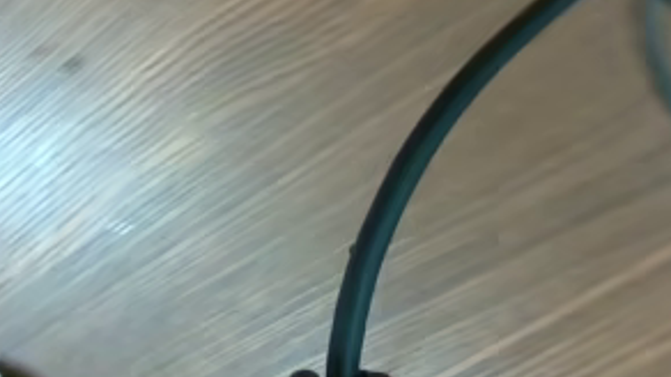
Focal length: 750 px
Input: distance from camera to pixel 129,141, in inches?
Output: Approx. 11 inches
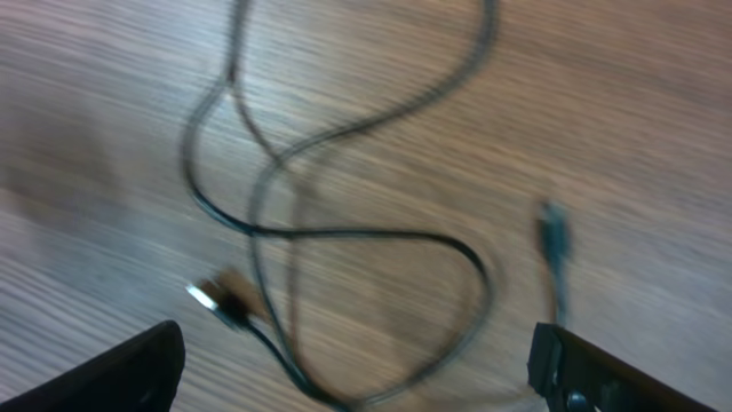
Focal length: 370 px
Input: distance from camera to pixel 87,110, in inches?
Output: Approx. 7 inches
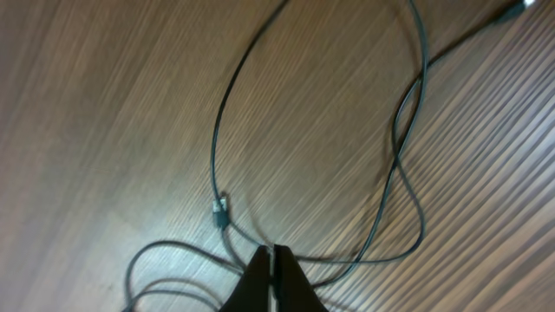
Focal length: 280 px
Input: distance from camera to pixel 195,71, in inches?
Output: Approx. 11 inches
